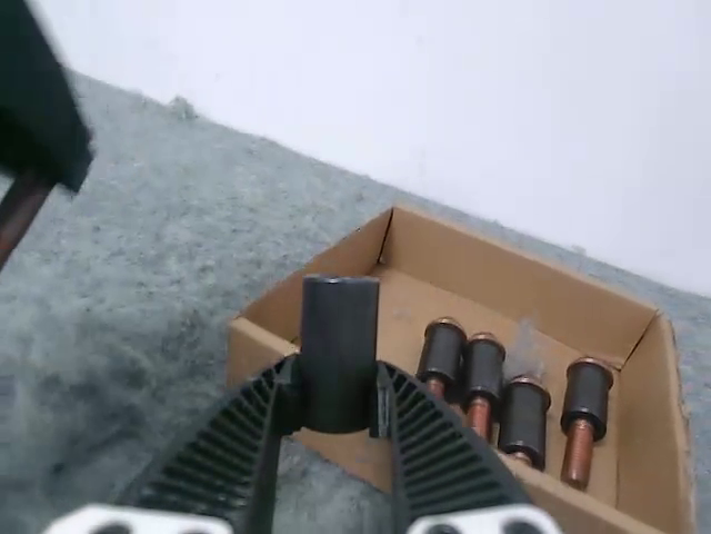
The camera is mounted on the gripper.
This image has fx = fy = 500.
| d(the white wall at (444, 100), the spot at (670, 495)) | 328mm. |
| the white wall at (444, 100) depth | 411mm. |
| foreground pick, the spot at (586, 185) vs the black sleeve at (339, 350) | The black sleeve at (339, 350). |
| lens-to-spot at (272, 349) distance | 169mm. |
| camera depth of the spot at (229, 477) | 82mm. |
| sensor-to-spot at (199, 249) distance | 289mm. |
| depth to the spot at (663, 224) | 381mm. |
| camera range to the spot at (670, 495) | 160mm. |
